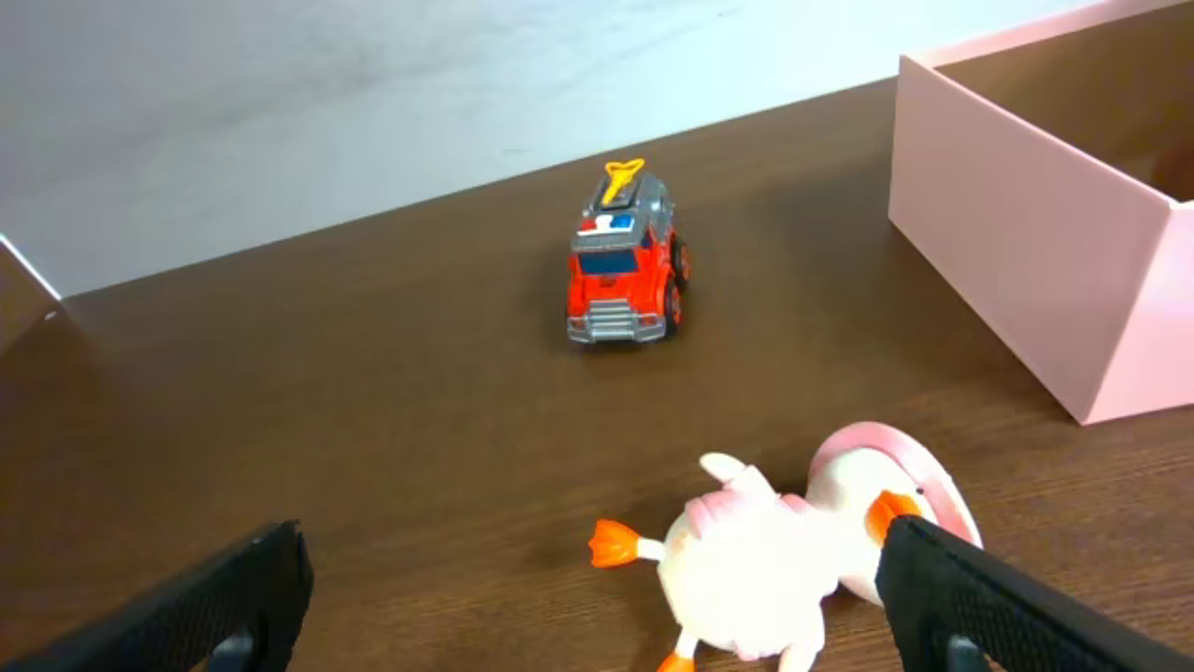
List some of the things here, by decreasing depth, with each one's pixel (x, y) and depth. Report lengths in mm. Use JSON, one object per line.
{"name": "red toy truck", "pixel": [629, 267], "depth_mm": 324}
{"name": "pink box", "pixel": [1043, 168], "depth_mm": 234}
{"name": "white plush toy", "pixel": [747, 568], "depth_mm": 190}

